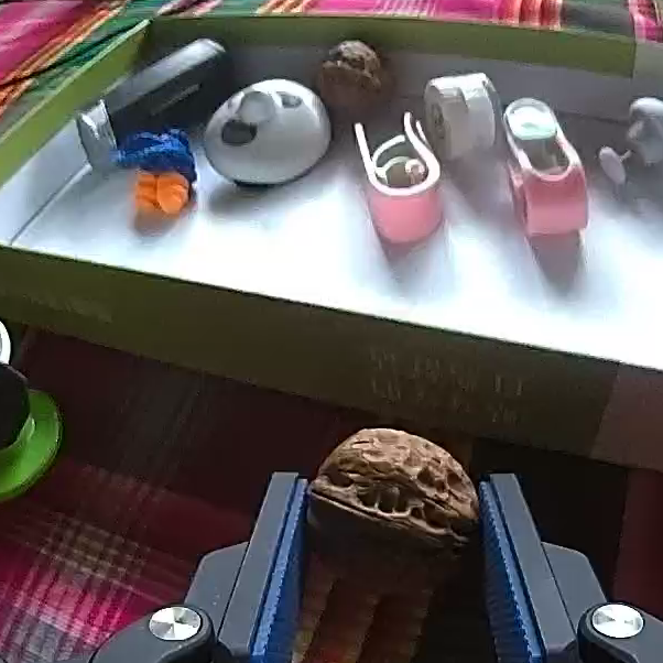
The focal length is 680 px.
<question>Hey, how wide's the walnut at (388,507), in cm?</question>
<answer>Around 2.7 cm across.</answer>
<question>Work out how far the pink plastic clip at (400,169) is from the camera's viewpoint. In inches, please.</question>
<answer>Roughly 8.1 in.</answer>
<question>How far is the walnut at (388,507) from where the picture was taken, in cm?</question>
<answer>10.8 cm or so.</answer>
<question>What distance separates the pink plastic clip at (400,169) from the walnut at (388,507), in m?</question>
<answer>roughly 0.124 m</answer>
